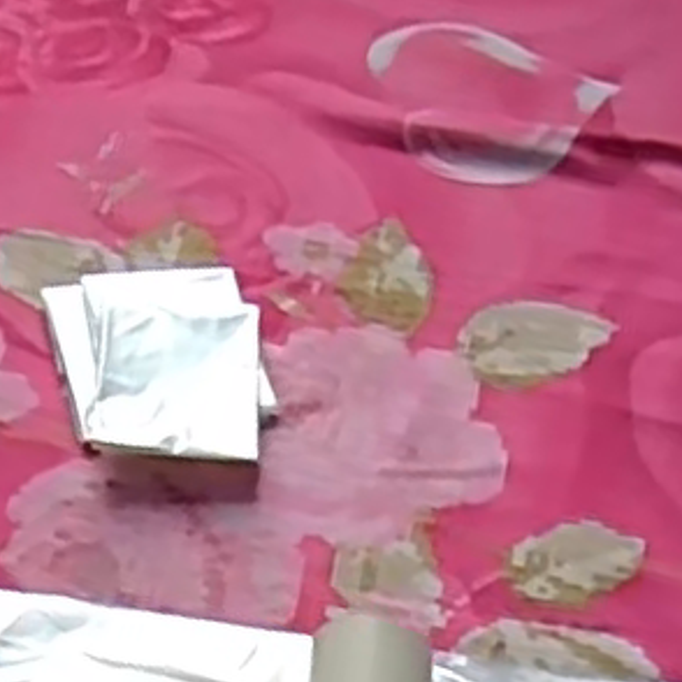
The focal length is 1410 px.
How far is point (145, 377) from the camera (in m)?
0.563
